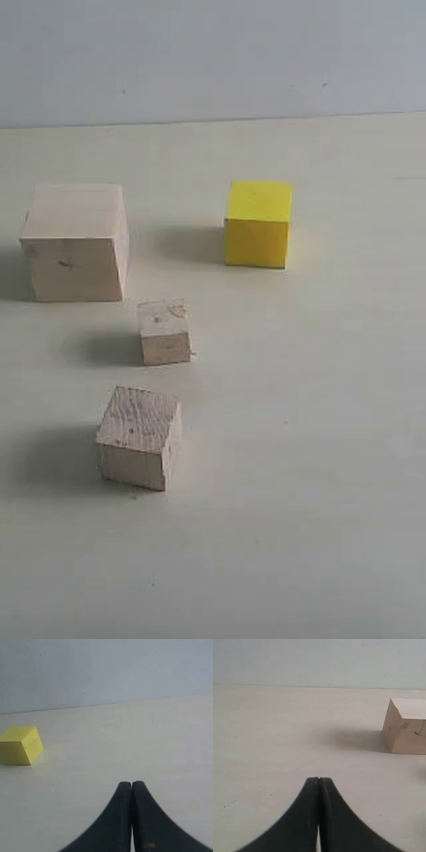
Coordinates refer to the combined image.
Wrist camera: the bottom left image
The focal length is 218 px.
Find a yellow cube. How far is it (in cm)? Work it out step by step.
Pixel: (20, 746)
Edge pixels: (18, 726), (18, 765)
Apparent size = 765 - 726 = 39 px
Physical size: about 8.1 cm
Distance from the camera = focal length * physical size / apparent size = 218 * 8.1 / 39 = 45.3 cm
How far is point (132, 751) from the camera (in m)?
0.466
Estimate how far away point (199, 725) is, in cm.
53.2
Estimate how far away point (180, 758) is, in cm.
43.2
